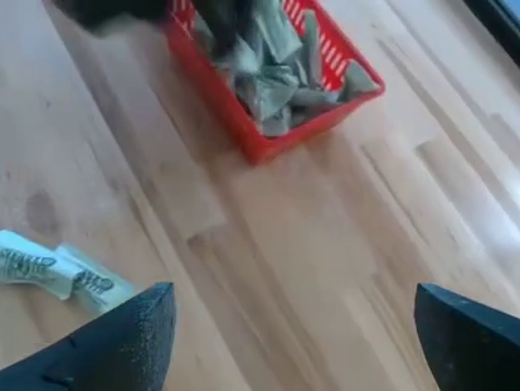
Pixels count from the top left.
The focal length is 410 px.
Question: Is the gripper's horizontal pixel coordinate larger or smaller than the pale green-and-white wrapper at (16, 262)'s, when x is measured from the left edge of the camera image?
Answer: larger

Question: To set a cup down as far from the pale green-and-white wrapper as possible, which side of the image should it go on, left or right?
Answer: right

